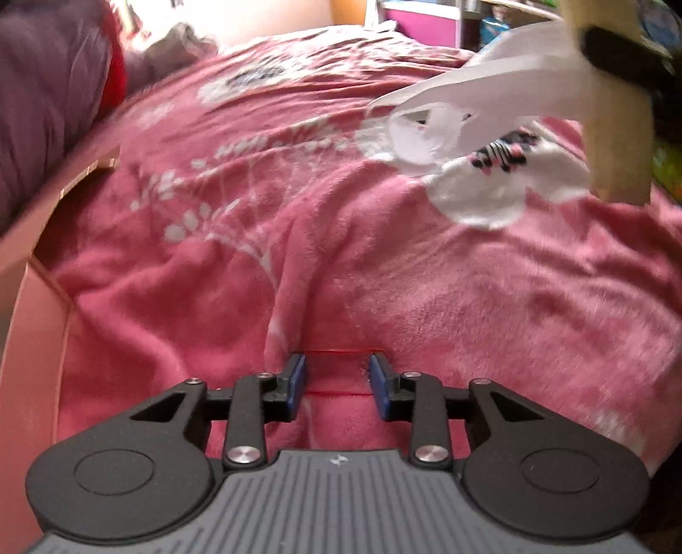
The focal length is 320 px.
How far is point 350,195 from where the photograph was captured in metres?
0.224

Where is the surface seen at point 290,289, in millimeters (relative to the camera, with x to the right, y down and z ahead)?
(-26, 3, 175)

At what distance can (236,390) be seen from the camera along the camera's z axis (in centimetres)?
9.0

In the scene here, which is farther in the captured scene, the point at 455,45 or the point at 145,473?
the point at 455,45

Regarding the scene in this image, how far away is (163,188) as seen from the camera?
0.248 m

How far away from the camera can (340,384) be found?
0.146m

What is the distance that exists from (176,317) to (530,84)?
228 millimetres

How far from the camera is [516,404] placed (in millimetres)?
76

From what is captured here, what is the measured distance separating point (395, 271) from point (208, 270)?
0.118 meters

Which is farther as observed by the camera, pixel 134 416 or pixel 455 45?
pixel 455 45

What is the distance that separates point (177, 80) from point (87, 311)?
0.686m

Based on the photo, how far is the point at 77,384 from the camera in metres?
0.155

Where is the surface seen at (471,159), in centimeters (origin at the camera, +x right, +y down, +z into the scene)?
(10.9, -10.1, 23.1)

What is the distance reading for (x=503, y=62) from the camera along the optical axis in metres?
0.103

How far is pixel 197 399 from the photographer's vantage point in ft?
0.266

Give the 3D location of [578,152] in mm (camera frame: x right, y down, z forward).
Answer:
(242, -131, 232)

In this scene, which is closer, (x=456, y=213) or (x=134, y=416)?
(x=134, y=416)

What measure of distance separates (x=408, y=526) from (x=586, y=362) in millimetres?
152

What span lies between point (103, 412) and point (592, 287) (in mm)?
313

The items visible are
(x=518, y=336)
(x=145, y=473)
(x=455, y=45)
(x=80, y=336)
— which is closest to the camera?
(x=145, y=473)

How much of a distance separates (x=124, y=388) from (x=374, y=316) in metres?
0.154

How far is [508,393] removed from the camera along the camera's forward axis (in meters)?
0.083

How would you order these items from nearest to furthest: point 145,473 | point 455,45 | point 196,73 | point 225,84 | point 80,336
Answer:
point 145,473 → point 80,336 → point 225,84 → point 196,73 → point 455,45
